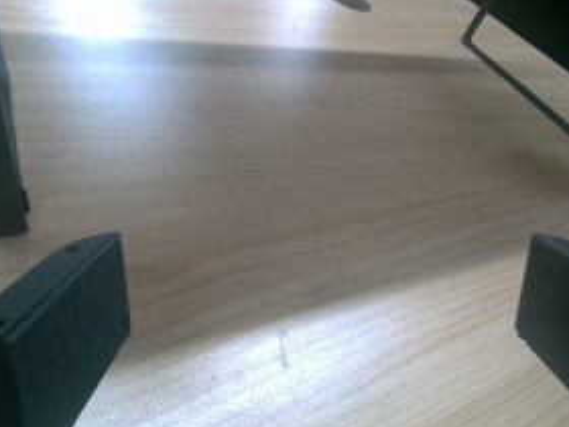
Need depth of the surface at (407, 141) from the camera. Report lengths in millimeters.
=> 277
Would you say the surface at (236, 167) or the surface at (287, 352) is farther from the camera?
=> surface at (236, 167)
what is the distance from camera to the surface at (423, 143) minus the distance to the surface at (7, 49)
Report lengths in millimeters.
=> 47
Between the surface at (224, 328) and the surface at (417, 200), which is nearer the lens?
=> surface at (224, 328)
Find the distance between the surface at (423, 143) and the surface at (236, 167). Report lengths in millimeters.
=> 130
